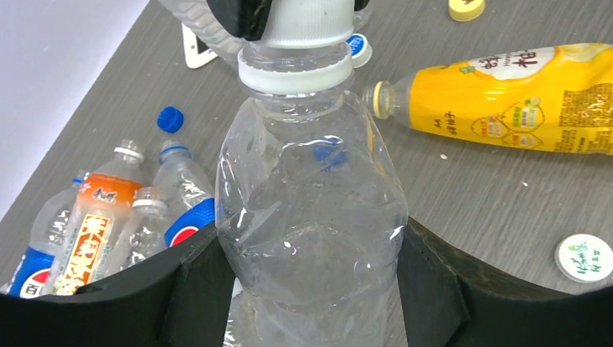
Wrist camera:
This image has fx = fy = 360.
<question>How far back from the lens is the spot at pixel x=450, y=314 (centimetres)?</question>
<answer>8.1 cm, roughly.</answer>
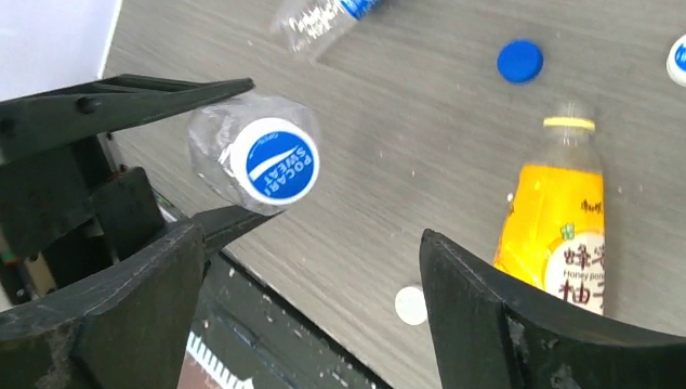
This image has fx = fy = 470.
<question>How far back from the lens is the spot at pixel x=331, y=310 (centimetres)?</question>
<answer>44.2 cm, roughly.</answer>
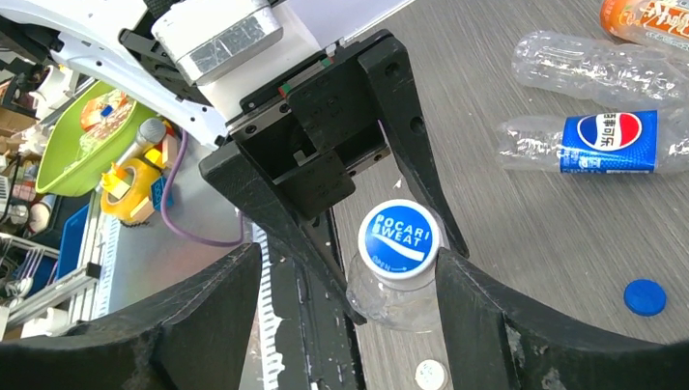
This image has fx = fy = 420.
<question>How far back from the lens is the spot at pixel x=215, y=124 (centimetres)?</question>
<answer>51.1 cm, roughly.</answer>
